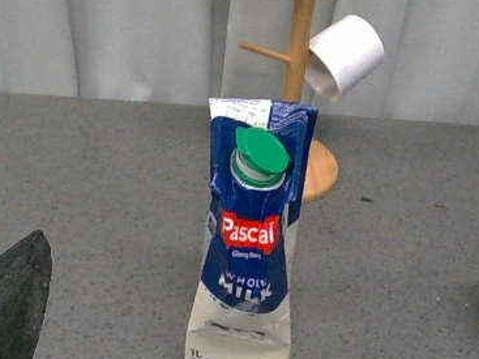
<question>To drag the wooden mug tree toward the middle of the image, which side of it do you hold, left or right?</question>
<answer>left</answer>
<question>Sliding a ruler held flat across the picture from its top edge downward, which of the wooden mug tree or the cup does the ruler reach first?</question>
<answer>the cup</answer>
